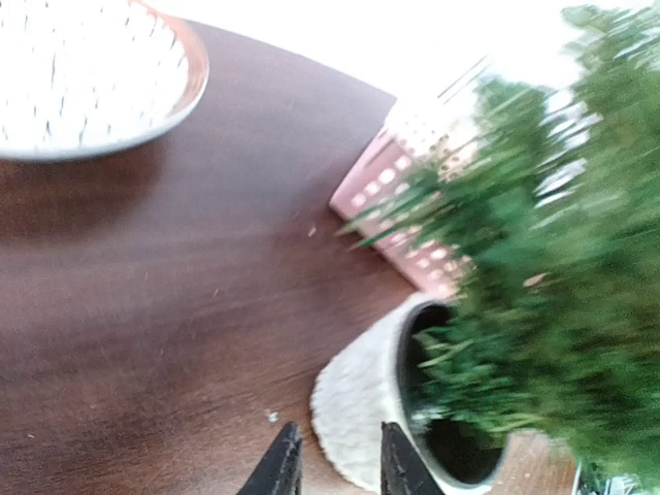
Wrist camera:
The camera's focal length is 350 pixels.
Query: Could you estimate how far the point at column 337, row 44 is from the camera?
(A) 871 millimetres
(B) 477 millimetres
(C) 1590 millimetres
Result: (B) 477 millimetres
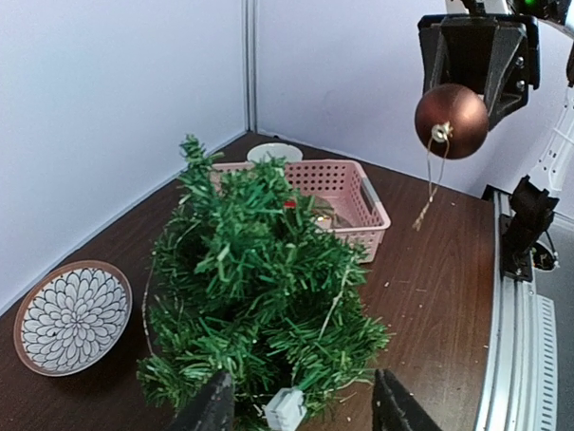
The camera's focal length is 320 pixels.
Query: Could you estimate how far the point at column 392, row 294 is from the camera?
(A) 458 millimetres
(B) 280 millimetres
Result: (A) 458 millimetres
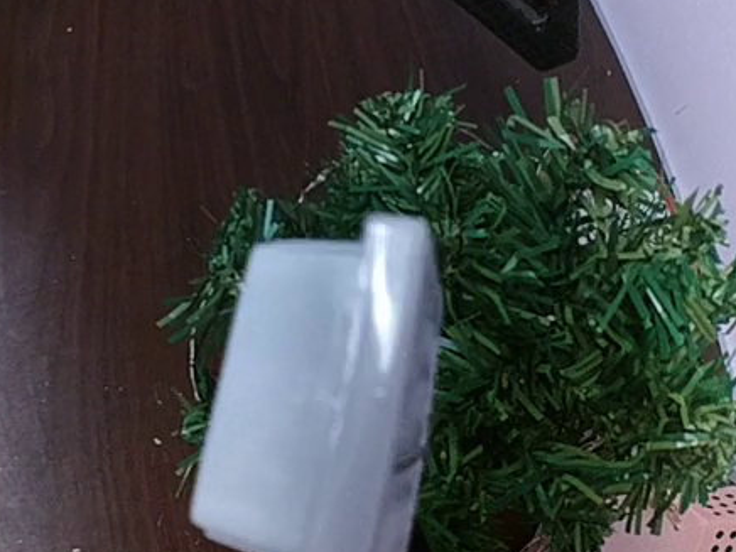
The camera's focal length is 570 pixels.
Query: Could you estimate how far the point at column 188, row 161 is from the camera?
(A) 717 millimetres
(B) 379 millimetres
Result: (B) 379 millimetres
